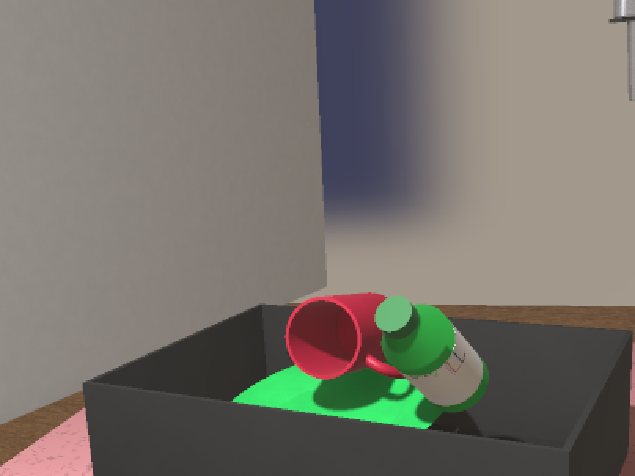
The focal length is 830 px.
State how much farther from the camera the spot at pixel (621, 379) is than the bottle at pixel (431, 354). -> About 9.7 cm.
How much is the distance from the bottle at pixel (431, 354) to the mug at pixel (334, 336)? -> About 22.3 cm.
how far apart the spot at pixel (267, 329) and the spot at pixel (307, 308) -> About 20.3 cm.
